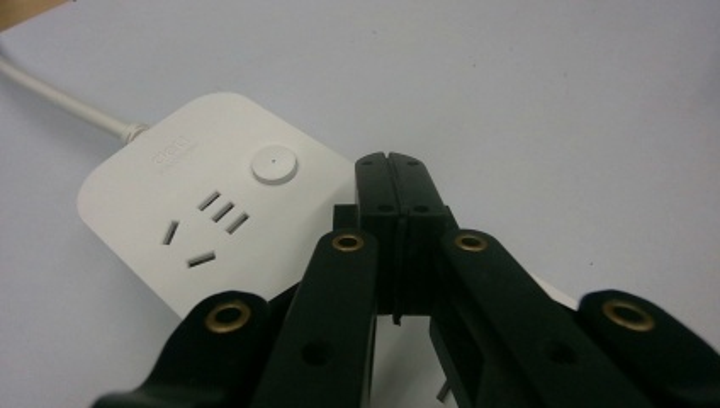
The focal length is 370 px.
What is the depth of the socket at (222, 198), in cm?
11.4
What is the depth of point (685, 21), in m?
0.22
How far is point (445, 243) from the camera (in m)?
0.07
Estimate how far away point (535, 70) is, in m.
0.20
